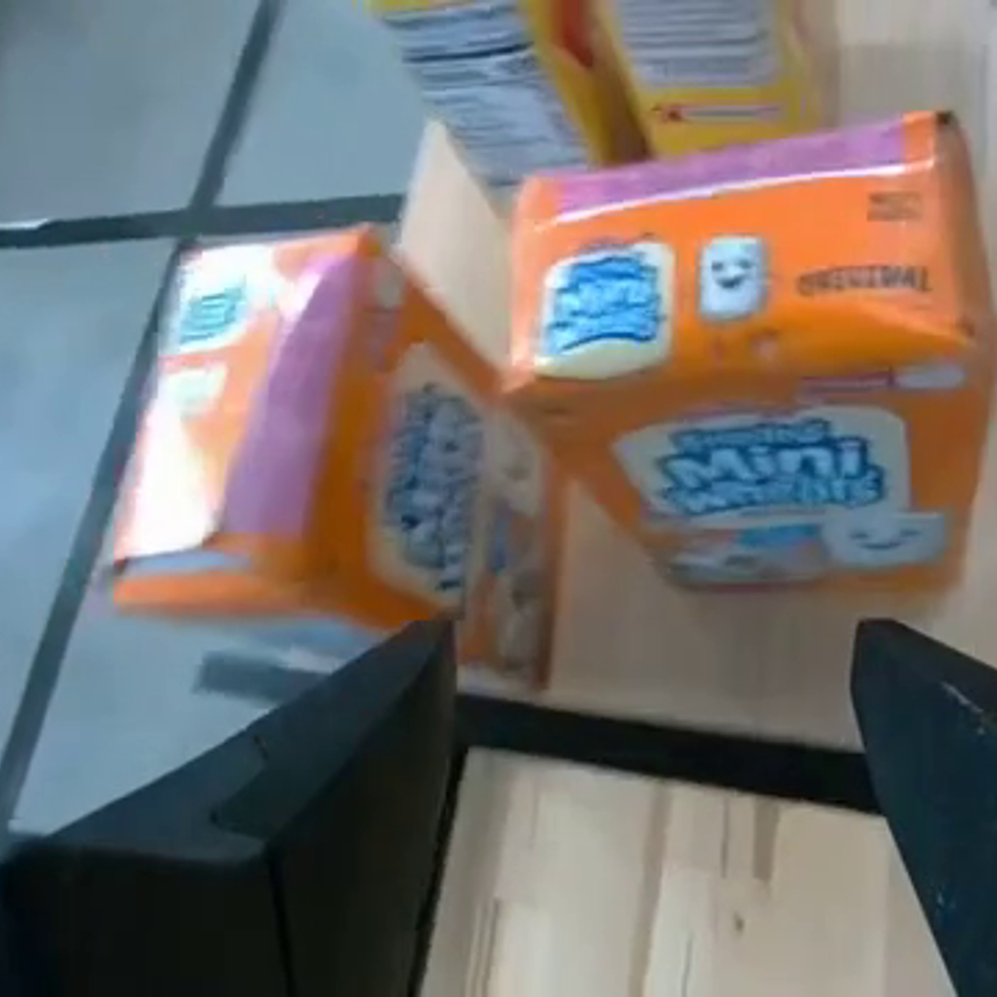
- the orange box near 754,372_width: 2.9 in.
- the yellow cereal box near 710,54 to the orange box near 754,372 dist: 4.5 in.
